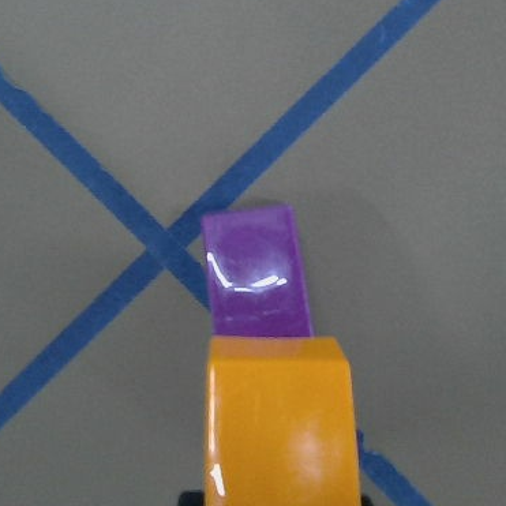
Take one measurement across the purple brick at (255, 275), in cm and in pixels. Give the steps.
Real size: about 3.1 cm
Edges: (208, 281), (303, 269)
Size in the image = sqrt((303 - 208)^2 + (281 - 269)^2) = 96 px
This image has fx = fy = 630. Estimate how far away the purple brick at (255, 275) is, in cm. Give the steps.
Depth = focal length * real size / size in the image = 630 * 3.1 / 96 = 20.3 cm
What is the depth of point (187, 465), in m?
0.233
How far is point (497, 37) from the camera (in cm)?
22.4
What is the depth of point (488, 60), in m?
0.224
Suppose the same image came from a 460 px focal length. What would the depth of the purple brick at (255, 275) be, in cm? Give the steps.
Depth = focal length * real size / size in the image = 460 * 3.1 / 96 = 14.9 cm
